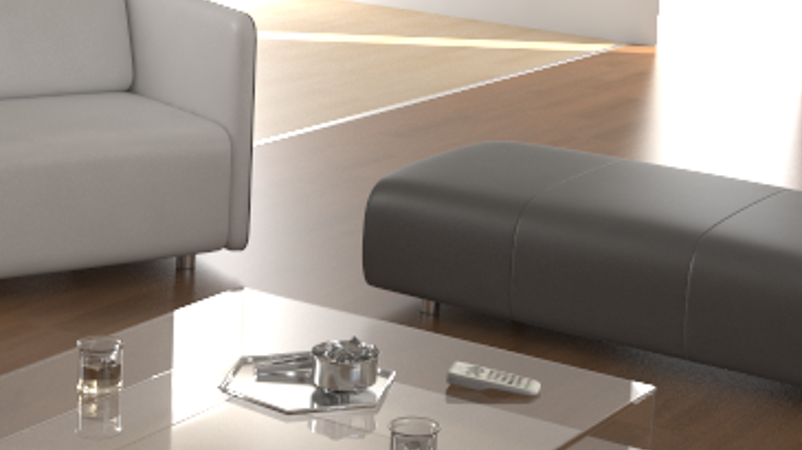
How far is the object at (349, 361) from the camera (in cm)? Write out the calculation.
Edges: (312, 355), (378, 355)
Real size ≈ 11.2 cm
Apparent size = 378 - 312 = 66 px
Focal length ≈ 1950 px
Depth = focal length × real size / apparent size = 1950 × 11.2 / 66 = 330.9 cm
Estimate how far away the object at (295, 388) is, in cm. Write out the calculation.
Edges: (218, 389), (395, 379)
Real size ≈ 29.9 cm
Apparent size = √((395 - 218)² + (389 - 379)²) = 177 px
Depth = focal length × real size / apparent size = 1950 × 29.9 / 177 = 329.4 cm
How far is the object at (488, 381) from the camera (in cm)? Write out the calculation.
Edges: (447, 371), (542, 390)
Real size ≈ 16.5 cm
Apparent size = √((542 - 447)² + (390 - 371)²) = 97 px
Depth = focal length × real size / apparent size = 1950 × 16.5 / 97 = 331.7 cm
